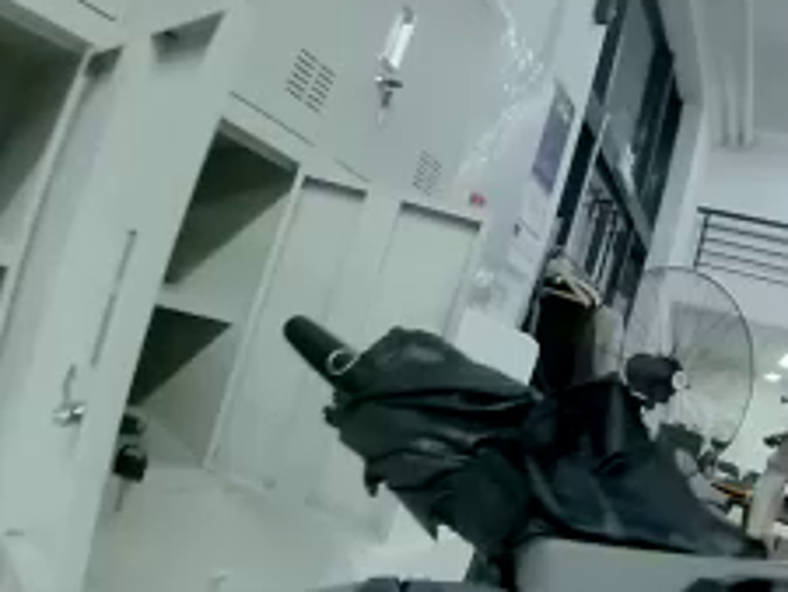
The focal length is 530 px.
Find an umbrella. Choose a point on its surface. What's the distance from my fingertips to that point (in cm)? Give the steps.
Where the fingertips would meet: pixel (429, 579), depth: about 11.0 cm
Umbrella: pixel (495, 457), depth: about 22.0 cm
Ahead = object depth - fingertip depth = 22.0 - 11.0 = 11.0 cm
Right of the fingertips: about 3.6 cm
Down from the fingertips: about -0.2 cm
Total distance = sqrt(ahead^2 + right^2 + down^2) = sqrt(11.0^2 + 3.6^2 + (-0.2)^2) = 11.6 cm
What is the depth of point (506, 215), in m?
1.95
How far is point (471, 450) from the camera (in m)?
0.23
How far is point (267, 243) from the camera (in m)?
0.66
